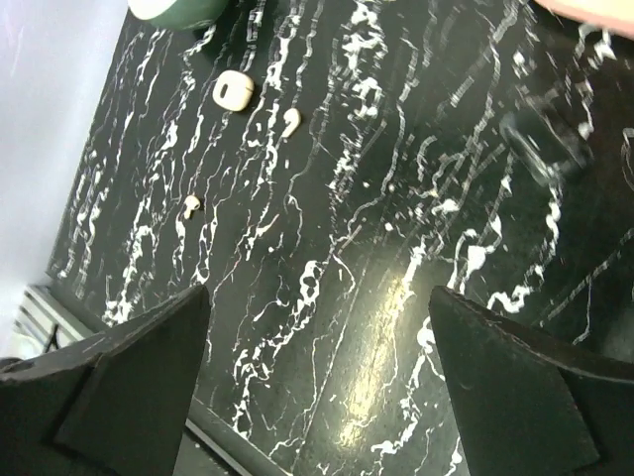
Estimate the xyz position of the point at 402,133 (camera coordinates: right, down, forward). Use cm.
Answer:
(7.6, -10.1, 36.0)

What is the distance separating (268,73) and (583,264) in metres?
0.382

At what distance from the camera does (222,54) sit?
0.515 metres

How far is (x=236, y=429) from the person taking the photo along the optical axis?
0.414 metres

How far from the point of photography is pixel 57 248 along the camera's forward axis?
0.681m

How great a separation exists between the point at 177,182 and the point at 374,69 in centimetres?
29.9

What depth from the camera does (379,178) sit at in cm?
36.6

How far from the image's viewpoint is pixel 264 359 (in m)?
0.408

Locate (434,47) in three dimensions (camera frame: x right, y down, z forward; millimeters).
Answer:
(105, -180, 355)

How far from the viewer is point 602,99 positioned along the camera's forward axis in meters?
0.279

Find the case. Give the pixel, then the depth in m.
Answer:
[233,90], 0.457 m

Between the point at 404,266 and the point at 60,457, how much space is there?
298 millimetres

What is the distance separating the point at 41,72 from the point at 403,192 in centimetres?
64.8

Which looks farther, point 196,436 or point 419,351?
point 196,436

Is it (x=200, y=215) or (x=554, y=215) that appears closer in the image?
(x=554, y=215)

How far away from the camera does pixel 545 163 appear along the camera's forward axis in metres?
0.293

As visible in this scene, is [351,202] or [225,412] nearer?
[351,202]

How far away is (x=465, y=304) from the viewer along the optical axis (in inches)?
4.51
